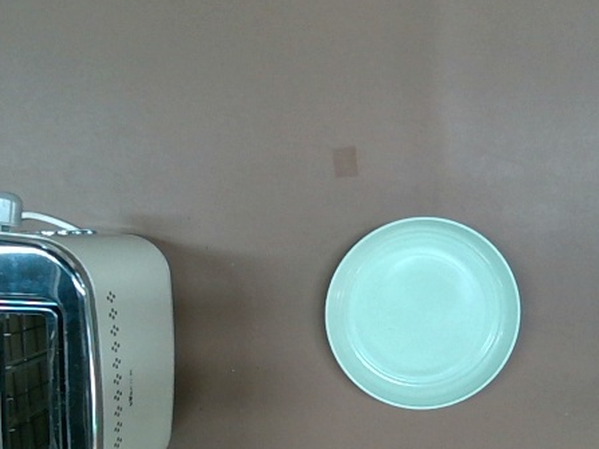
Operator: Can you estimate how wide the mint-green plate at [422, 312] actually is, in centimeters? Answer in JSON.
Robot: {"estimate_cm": 20.0}
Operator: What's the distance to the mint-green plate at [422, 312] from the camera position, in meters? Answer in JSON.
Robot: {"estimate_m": 0.544}
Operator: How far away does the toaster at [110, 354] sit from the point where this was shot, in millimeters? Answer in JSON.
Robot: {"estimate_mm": 396}
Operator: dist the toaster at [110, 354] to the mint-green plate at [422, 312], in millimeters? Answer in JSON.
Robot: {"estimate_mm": 298}
